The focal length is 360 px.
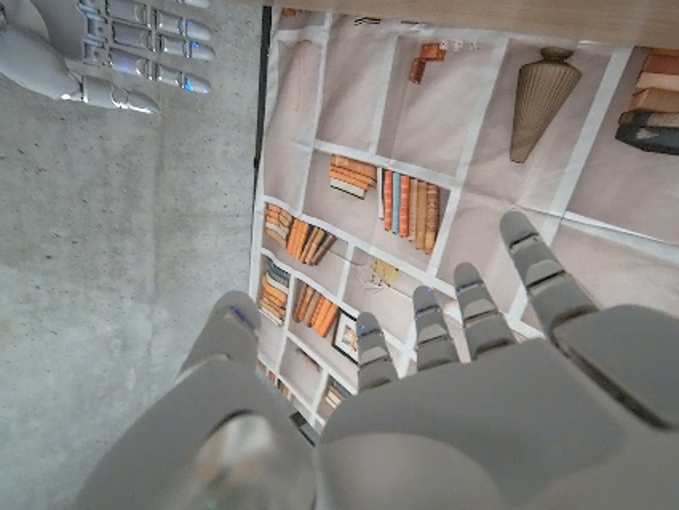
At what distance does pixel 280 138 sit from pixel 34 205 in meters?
0.528

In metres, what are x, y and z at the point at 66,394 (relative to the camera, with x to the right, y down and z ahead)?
(-0.719, 0.340, 0.958)

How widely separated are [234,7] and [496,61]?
0.684 meters

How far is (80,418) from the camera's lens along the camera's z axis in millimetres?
1010

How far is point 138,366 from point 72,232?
0.425m

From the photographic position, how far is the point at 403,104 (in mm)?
626

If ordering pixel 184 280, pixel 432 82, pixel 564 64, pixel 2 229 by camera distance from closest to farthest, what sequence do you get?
pixel 564 64
pixel 432 82
pixel 2 229
pixel 184 280

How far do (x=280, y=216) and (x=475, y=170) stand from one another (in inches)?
20.55

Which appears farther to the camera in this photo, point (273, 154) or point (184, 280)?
point (184, 280)

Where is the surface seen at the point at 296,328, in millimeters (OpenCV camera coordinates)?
(-110, 177, 921)

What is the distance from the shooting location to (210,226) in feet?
3.499

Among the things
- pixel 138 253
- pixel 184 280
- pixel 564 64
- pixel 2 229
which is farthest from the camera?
pixel 184 280

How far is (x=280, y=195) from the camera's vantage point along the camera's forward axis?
2.991 feet

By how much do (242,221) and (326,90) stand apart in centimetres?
51.6

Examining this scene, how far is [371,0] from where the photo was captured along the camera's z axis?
21.81 inches

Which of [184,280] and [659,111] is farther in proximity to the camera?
[184,280]

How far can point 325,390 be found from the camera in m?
0.860

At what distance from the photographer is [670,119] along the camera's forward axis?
38.4cm

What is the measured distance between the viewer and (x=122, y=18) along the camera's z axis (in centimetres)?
36.2

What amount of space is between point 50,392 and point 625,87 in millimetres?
1291

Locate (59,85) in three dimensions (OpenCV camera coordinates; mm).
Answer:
(-243, -135, 330)

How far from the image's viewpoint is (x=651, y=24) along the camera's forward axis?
34.9 cm

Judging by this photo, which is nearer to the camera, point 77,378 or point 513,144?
point 513,144
